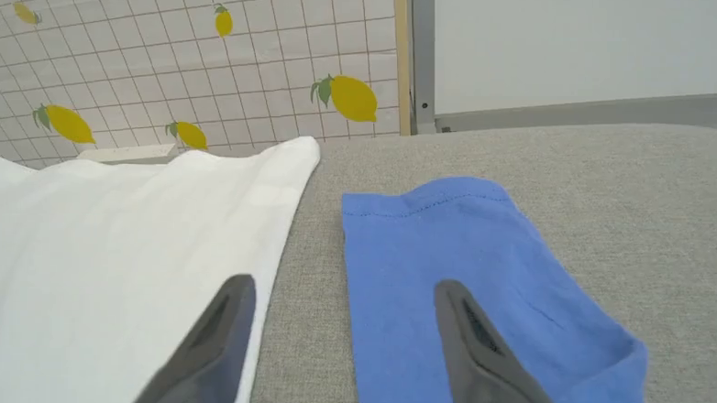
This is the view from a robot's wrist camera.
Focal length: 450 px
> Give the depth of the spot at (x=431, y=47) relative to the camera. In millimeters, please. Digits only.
991
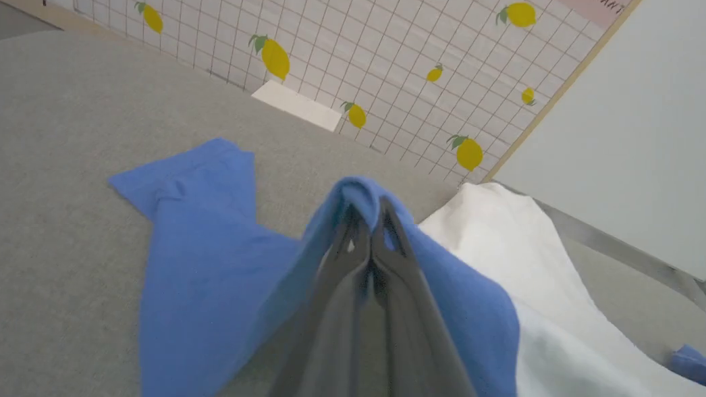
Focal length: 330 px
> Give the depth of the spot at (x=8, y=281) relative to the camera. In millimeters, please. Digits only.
177
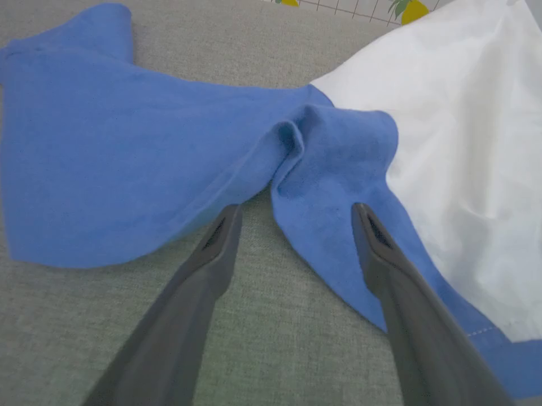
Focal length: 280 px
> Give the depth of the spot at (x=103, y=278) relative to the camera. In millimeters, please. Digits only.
129
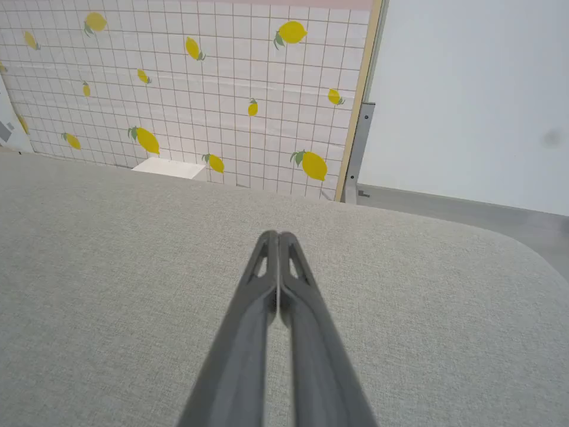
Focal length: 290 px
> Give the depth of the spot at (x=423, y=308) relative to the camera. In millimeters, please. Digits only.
298
